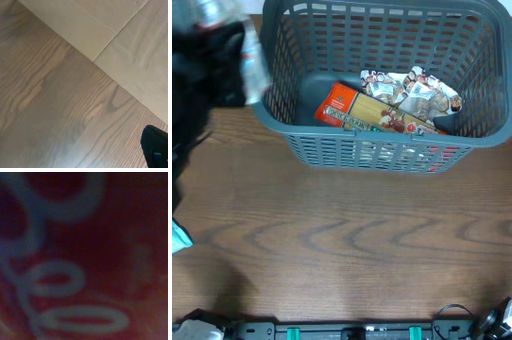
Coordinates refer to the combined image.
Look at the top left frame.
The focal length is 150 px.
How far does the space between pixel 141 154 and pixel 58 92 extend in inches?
12.65

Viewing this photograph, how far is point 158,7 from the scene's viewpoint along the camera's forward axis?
0.859ft

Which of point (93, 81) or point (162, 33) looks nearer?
point (162, 33)

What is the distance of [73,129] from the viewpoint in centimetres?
45.7

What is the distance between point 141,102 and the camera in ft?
1.759

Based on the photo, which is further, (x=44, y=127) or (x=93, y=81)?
(x=93, y=81)

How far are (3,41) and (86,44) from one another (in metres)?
0.267

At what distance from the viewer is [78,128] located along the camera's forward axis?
461 millimetres

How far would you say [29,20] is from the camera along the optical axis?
1.646 feet

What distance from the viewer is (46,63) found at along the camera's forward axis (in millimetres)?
482

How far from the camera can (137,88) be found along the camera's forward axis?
48.2cm

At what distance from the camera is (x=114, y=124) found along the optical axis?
0.497 metres

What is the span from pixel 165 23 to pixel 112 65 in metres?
0.204

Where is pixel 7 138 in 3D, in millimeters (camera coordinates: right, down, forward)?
(-214, 153, 398)

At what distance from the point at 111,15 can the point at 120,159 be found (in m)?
0.403

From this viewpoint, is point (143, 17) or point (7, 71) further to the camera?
point (7, 71)

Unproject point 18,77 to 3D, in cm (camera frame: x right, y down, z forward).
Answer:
(-20.3, -1.9, 44.6)

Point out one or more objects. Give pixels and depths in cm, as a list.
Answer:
- tan board (156, 55): 34.3 cm
